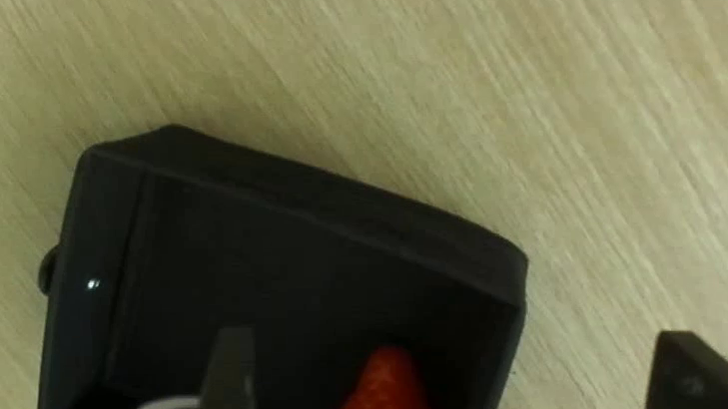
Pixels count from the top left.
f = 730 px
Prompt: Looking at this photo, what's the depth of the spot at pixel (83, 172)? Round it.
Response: 26 centimetres

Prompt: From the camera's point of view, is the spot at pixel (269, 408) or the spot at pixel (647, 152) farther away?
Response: the spot at pixel (269, 408)

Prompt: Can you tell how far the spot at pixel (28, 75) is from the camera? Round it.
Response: 33 centimetres

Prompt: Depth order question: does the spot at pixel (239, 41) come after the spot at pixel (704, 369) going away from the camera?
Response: yes

